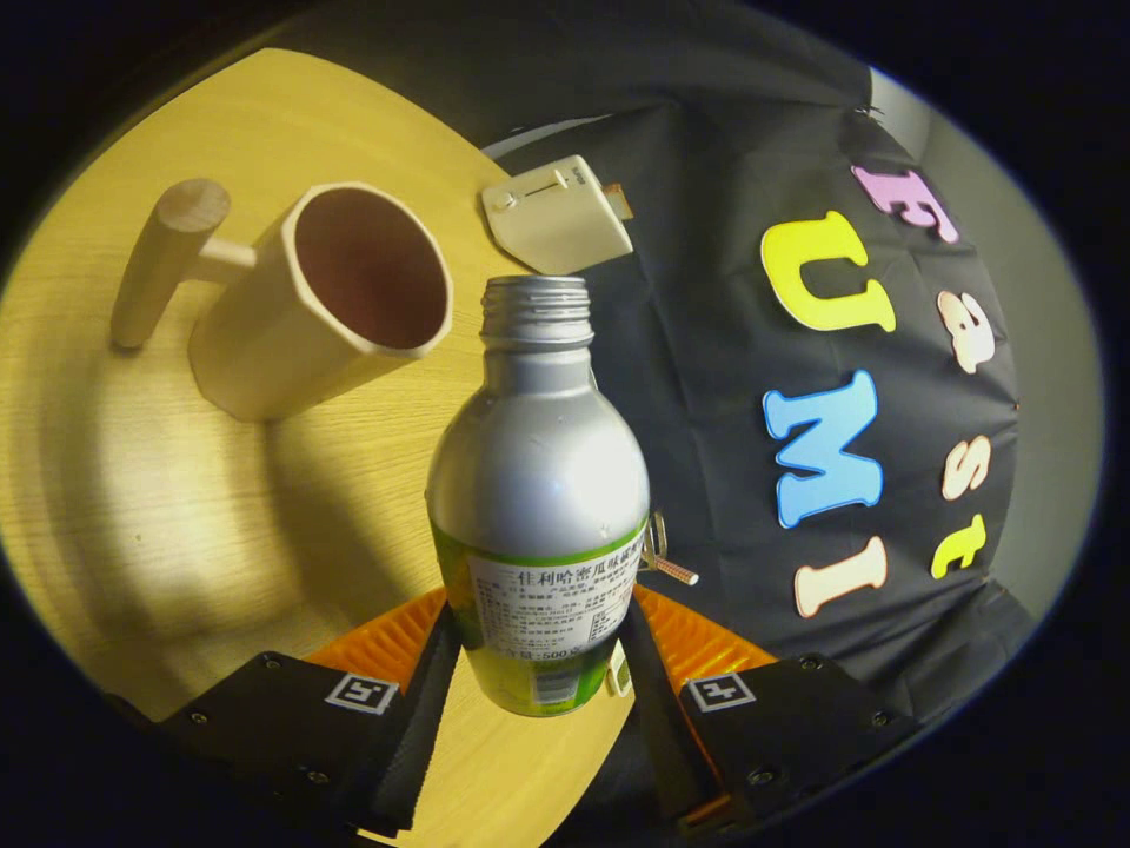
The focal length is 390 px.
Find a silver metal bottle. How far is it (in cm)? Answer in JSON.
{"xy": [539, 492], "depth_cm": 8.2}
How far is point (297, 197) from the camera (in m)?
0.22
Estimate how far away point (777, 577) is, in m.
0.69
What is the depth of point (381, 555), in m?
0.21
